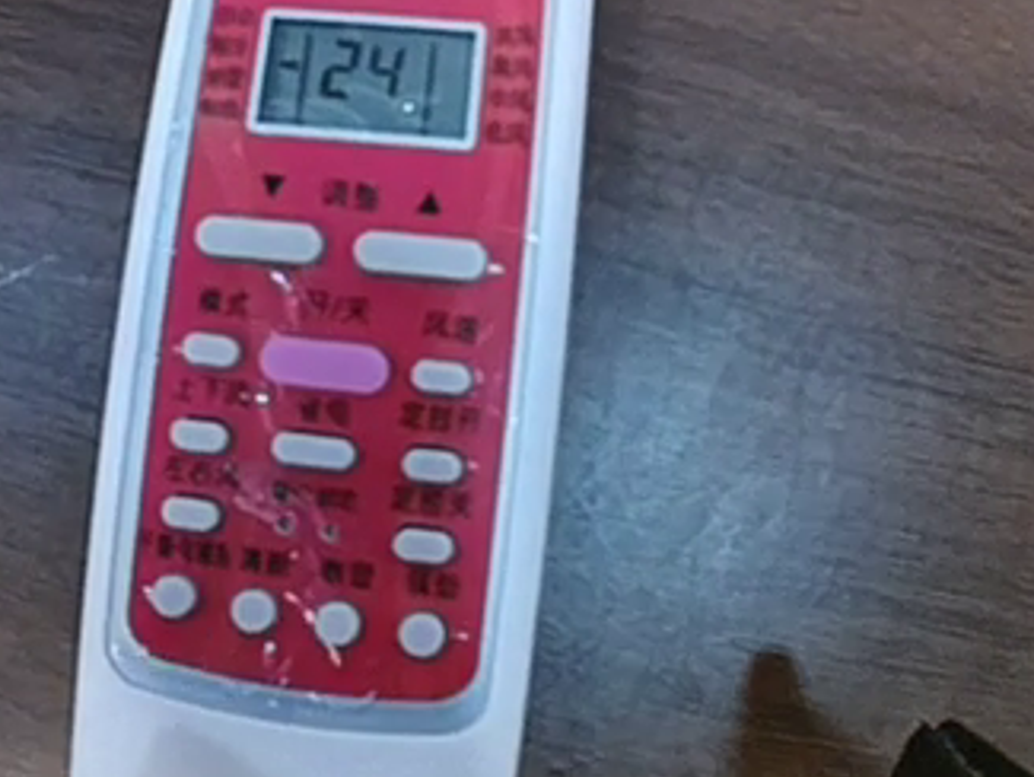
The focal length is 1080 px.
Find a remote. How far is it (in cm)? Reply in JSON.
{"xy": [322, 485], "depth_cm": 12.0}
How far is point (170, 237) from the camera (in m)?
0.127
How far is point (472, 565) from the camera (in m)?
0.117
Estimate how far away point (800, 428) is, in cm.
13.4
